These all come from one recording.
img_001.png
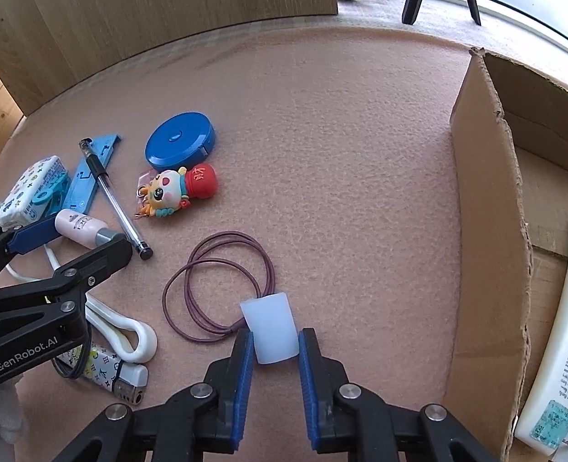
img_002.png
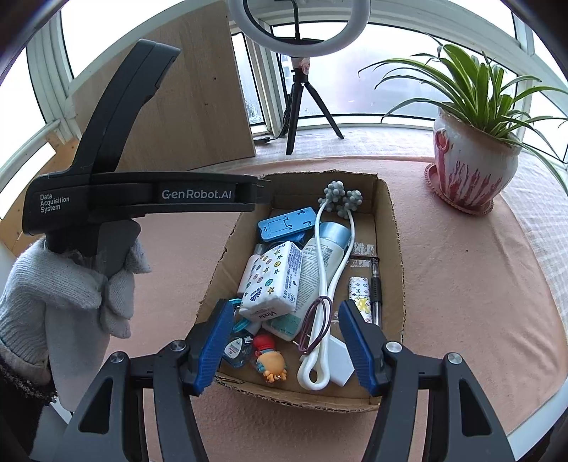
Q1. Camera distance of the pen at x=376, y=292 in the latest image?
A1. It's 207 mm away.

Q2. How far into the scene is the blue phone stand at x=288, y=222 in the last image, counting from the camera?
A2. 278 mm.

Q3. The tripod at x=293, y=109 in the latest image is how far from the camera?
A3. Maybe 391 mm.

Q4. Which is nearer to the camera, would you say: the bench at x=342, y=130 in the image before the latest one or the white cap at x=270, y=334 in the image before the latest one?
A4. The white cap, I think.

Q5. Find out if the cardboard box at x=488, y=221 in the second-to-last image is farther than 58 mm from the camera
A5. Yes.

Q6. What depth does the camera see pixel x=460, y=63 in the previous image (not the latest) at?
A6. Its depth is about 189 mm.

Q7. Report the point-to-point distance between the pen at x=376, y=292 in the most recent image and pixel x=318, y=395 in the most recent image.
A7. My estimate is 117 mm.

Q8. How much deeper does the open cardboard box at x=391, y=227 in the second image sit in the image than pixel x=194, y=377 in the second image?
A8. My estimate is 147 mm.

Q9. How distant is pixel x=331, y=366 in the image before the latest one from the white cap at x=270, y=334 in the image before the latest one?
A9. About 32 mm, straight-line.

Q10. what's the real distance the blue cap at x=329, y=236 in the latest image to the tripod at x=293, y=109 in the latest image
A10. About 315 mm.

